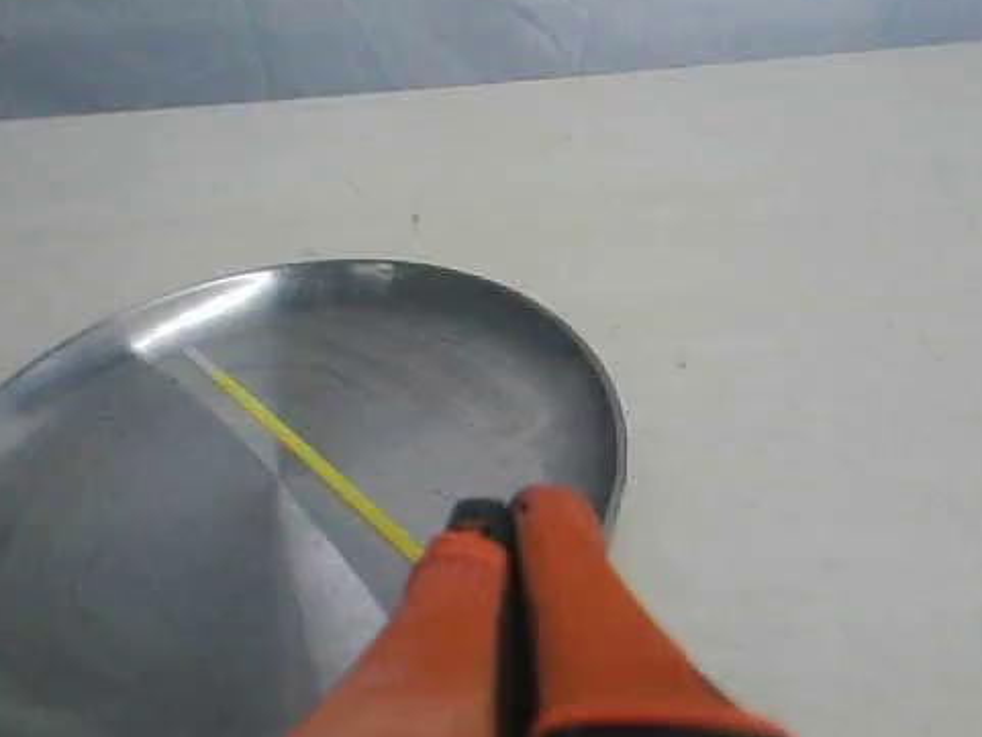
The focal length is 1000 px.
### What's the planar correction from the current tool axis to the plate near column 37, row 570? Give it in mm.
159mm left, then 133mm down

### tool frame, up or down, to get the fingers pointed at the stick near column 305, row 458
down

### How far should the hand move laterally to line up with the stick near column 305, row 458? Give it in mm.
75mm left

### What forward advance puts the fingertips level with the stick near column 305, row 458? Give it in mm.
238mm

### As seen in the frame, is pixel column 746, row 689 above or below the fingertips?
below

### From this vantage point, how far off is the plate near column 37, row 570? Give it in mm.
348mm

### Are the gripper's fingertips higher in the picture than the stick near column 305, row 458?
no

